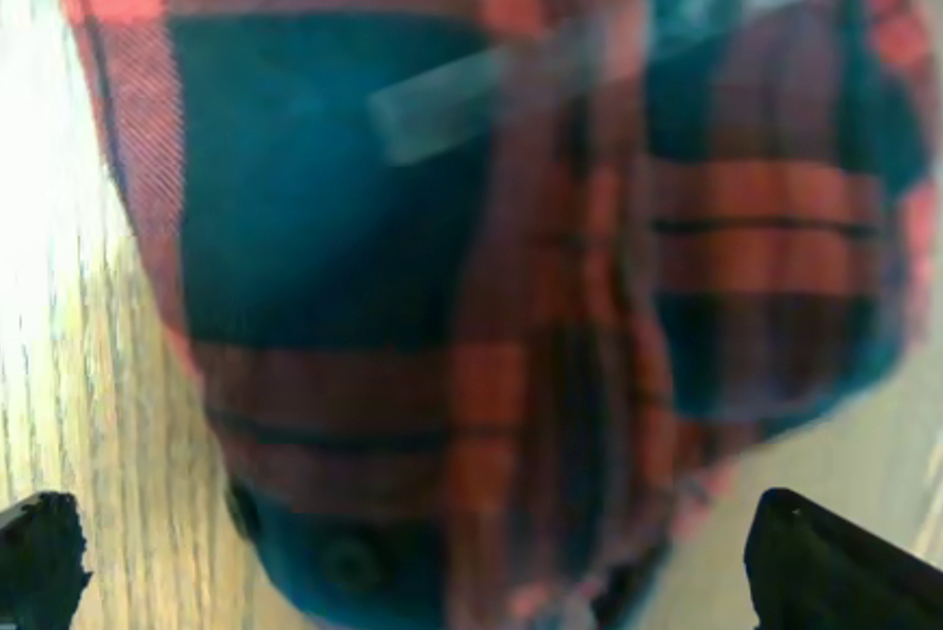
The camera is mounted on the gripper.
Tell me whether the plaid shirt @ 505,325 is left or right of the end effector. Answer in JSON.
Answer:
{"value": "right"}
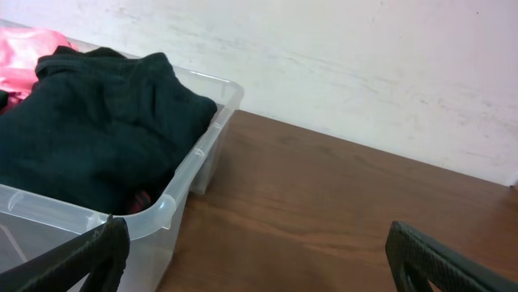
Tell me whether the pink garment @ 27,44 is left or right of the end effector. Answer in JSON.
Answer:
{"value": "left"}
